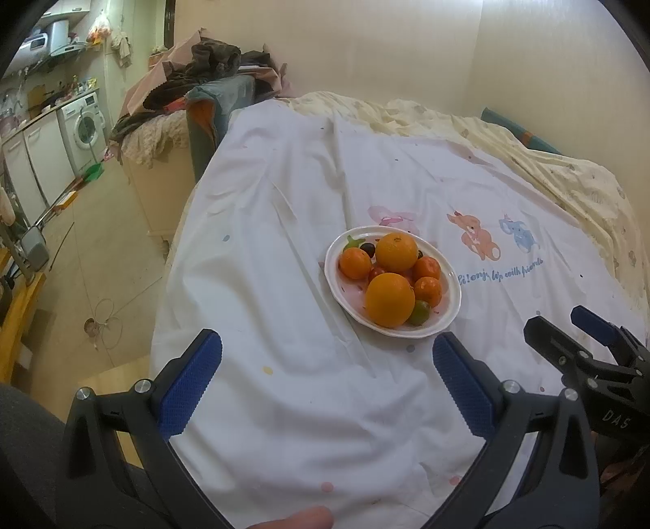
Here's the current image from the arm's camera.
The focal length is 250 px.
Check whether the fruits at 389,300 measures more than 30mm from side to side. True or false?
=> True.
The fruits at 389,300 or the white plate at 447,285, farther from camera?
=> The white plate.
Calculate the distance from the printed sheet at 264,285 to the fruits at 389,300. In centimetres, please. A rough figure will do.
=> 14cm.
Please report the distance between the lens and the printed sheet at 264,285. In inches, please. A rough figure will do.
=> 11in.
